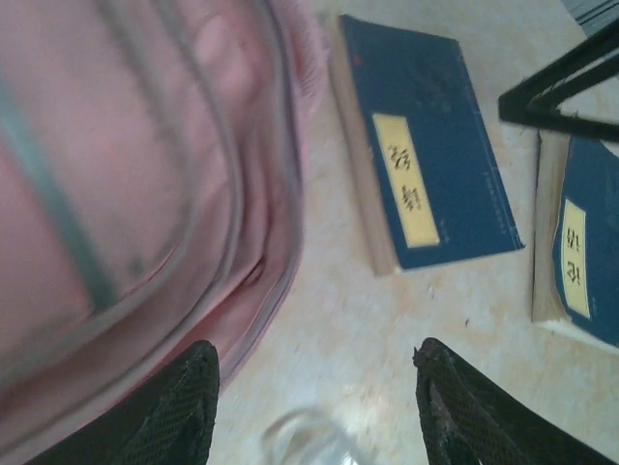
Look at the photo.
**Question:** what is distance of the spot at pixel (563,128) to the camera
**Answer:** Around 20.0 centimetres.

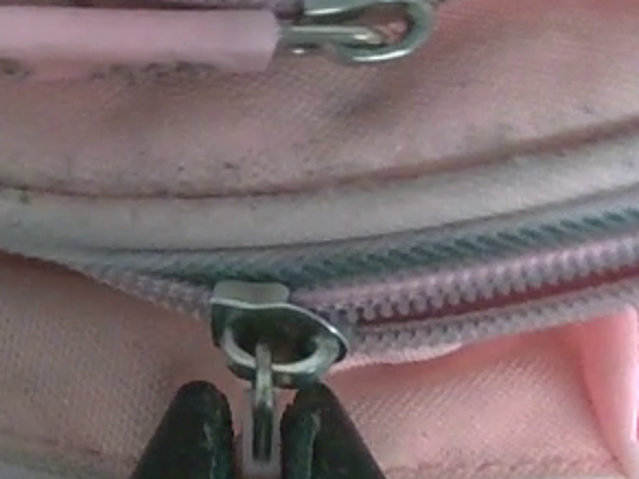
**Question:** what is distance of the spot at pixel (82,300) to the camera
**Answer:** Around 10.5 centimetres.

